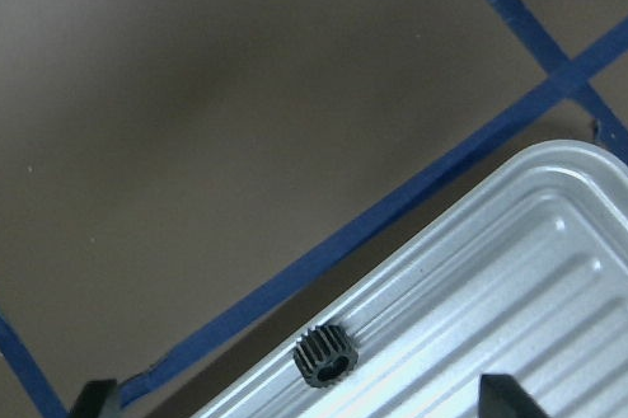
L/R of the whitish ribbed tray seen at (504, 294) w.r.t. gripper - Right.
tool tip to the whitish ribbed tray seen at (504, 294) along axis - 0.06 m.
